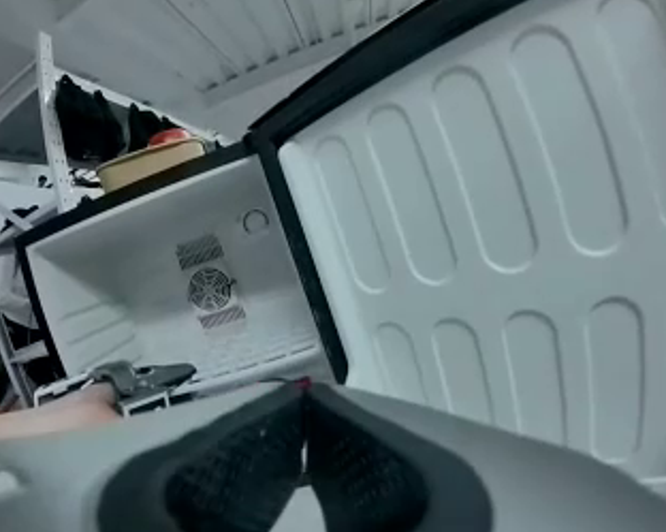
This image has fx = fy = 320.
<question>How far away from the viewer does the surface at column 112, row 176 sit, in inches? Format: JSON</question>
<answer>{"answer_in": 14}</answer>
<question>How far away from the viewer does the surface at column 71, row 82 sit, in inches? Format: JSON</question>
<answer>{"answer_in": 29}</answer>
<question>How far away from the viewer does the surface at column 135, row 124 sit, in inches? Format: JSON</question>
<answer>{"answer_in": 41}</answer>
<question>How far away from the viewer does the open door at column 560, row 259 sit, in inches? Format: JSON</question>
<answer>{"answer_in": 8}</answer>
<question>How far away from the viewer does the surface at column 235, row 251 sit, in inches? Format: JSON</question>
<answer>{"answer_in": 23}</answer>
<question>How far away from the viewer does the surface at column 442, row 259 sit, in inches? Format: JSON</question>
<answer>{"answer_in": 10}</answer>
